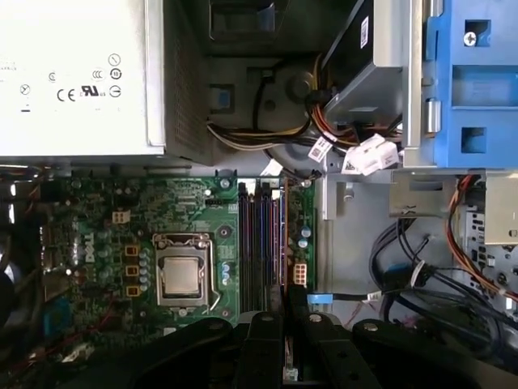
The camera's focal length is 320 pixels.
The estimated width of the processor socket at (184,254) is 2 inches.
